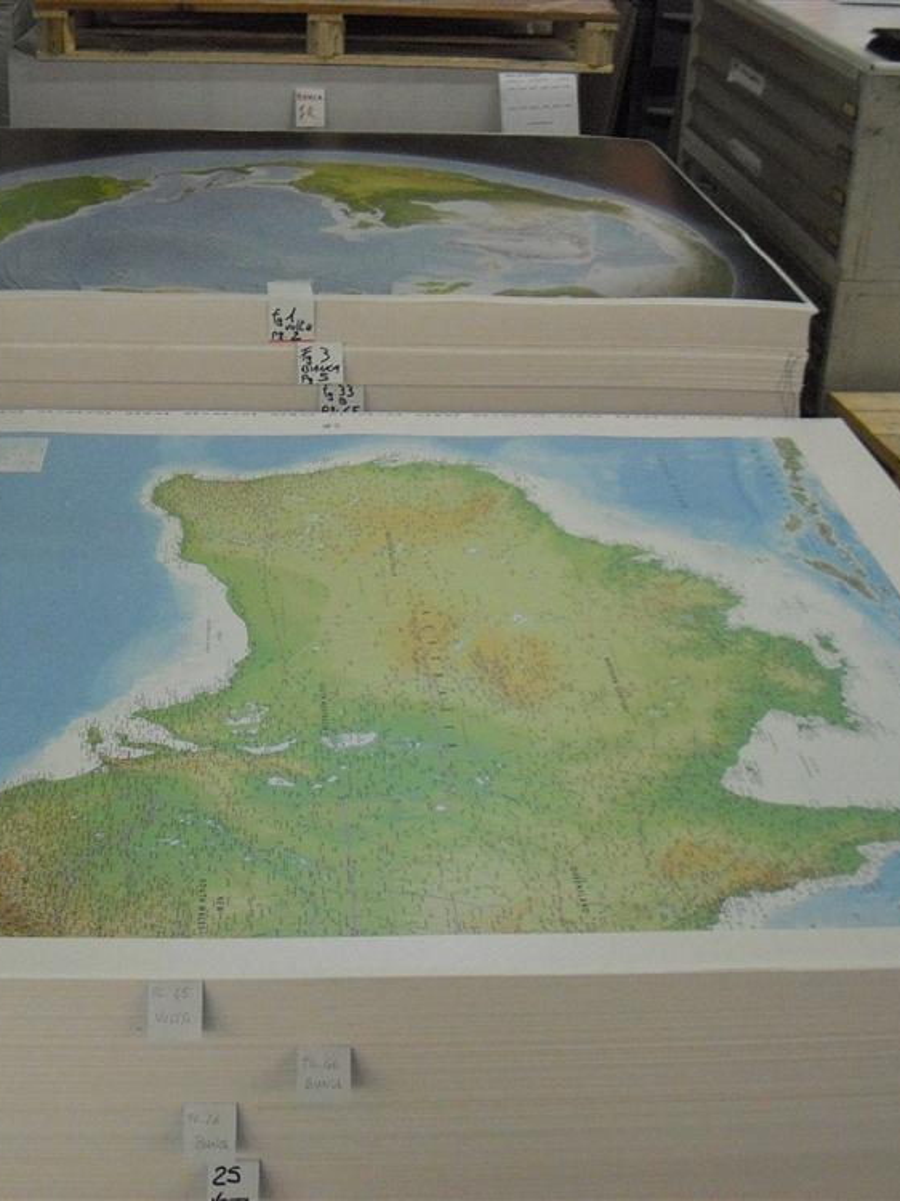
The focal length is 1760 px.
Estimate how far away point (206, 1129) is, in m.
1.714
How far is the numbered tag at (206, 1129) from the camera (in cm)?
171.6
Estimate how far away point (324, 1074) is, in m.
1.688
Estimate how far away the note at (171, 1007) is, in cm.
164.2
